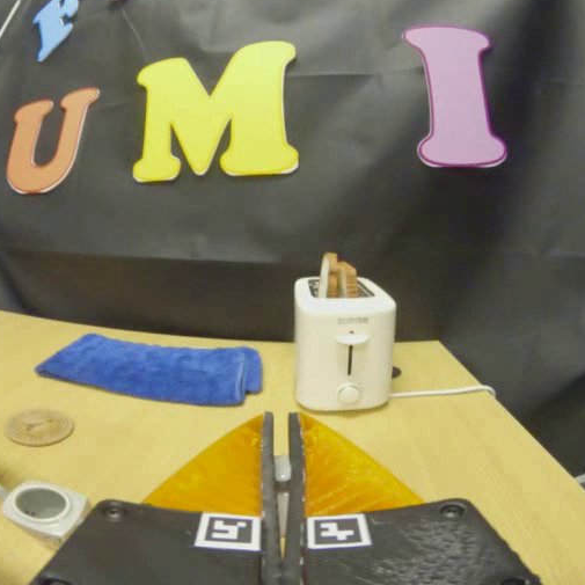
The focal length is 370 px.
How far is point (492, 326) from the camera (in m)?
0.57
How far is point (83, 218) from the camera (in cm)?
73.3
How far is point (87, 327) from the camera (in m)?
0.73
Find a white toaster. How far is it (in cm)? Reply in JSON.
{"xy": [345, 324], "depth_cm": 40.9}
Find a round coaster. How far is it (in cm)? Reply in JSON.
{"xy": [42, 425], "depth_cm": 33.9}
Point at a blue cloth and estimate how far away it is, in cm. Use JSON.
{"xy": [170, 373], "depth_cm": 51.4}
